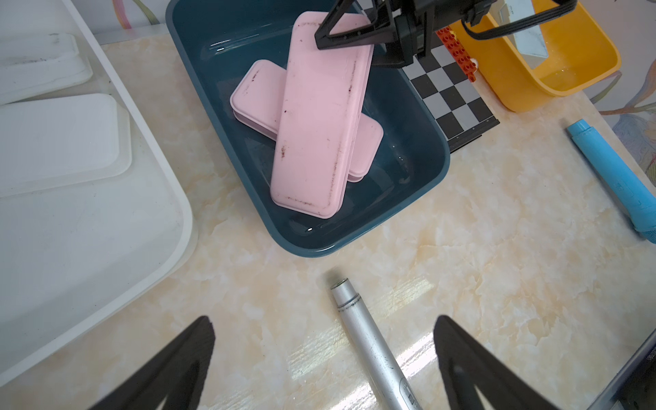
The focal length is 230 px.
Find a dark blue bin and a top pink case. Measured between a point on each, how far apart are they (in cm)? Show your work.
Dark blue bin: at (320, 250), depth ≈ 22.6 cm
Top pink case: at (320, 117), depth ≈ 23.6 cm
Offset in the image plane ≈ 12.6 cm
Depth offset = 23.6 - 22.6 = 1.0 cm
Straight-line distance = sqrt(offset in the image plane^2 + depth offset^2) = sqrt(12.6^2 + 1.0^2) = 12.6 cm
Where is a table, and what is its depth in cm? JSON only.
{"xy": [461, 230], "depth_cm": 34.6}
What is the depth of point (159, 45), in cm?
33.7
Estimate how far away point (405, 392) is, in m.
0.240
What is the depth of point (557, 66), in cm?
48.9
